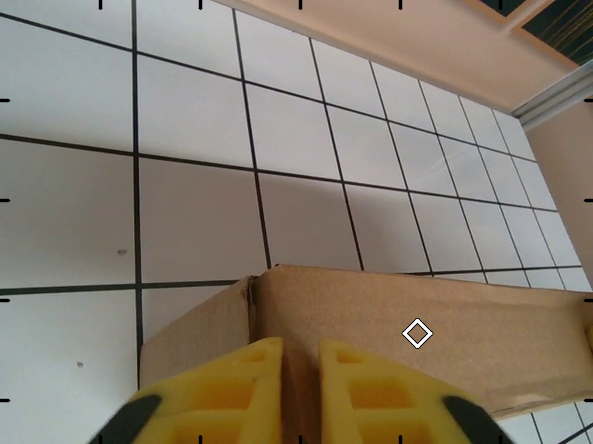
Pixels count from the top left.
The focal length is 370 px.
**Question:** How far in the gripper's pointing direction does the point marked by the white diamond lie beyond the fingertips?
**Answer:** 2.4cm

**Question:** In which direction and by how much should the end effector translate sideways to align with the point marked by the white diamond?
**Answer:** right 3.9cm

